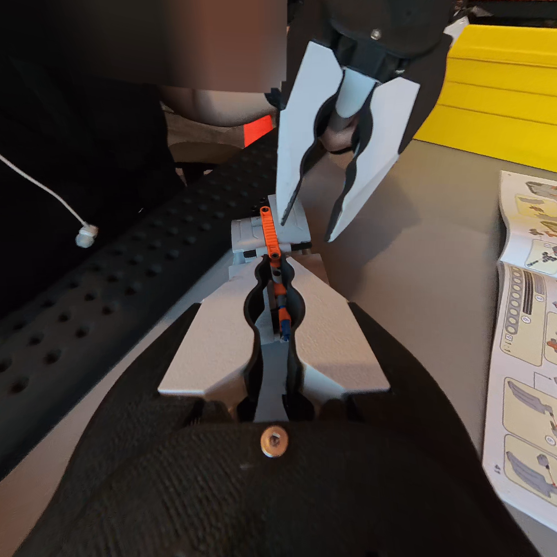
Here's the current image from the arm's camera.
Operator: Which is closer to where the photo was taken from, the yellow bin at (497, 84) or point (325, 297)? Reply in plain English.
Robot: Of the two, the yellow bin at (497, 84) and point (325, 297), the one nearest the camera is point (325, 297).
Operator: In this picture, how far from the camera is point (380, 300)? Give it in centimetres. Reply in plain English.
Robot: From the lens, point (380, 300) is about 20.2cm away.
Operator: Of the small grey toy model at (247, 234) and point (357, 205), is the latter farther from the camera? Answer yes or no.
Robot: no
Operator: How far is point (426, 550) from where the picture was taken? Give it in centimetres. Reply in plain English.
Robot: From the viewpoint of this photo, point (426, 550) is 3.7cm away.
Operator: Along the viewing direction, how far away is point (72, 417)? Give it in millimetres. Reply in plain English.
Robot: Point (72, 417) sits 157mm from the camera.
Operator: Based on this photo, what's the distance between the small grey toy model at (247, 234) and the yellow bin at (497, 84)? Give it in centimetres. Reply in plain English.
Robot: Measured in 3D, the distance from the small grey toy model at (247, 234) to the yellow bin at (497, 84) is 36.6cm.
